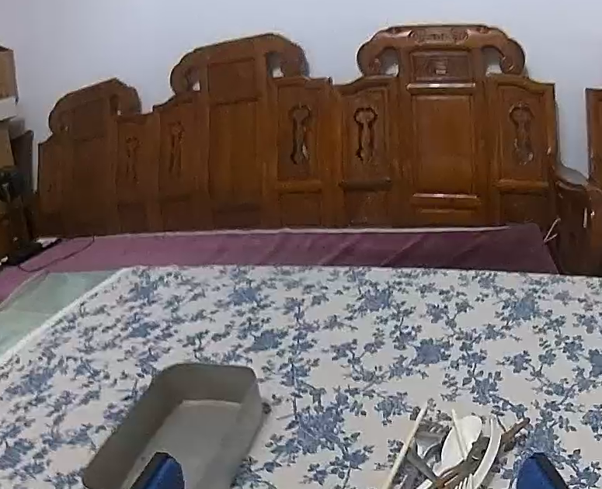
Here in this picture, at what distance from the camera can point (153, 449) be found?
47.4 centimetres

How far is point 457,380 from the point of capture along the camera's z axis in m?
0.527

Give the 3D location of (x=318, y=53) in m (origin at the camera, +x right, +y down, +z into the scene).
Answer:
(0.047, -0.657, 1.542)

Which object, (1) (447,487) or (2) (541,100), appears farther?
(2) (541,100)

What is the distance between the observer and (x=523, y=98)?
1.319m

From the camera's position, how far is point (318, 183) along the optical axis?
156.3 cm

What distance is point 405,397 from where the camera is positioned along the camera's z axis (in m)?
0.512

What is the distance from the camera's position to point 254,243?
4.831ft

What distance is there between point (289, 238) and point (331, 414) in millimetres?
994

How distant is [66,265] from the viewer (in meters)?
1.575

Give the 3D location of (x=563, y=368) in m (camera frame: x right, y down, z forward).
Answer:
(0.326, 0.144, 0.516)

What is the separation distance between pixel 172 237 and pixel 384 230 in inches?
29.40

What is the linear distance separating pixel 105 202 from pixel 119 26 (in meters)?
0.753

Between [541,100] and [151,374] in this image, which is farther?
[541,100]

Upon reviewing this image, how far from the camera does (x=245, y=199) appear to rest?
1.657 metres

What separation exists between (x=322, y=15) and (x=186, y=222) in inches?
34.69

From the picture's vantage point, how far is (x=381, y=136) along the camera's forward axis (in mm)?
1486

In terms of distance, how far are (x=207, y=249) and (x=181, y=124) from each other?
562 mm

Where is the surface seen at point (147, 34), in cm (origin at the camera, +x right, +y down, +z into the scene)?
(-61.8, -86.1, 172.9)

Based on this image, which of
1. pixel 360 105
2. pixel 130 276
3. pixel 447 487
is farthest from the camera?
pixel 360 105

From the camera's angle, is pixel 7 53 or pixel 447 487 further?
pixel 7 53

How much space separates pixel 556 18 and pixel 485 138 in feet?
1.590

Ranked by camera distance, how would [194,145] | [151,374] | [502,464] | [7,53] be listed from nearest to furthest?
[502,464] → [151,374] → [194,145] → [7,53]
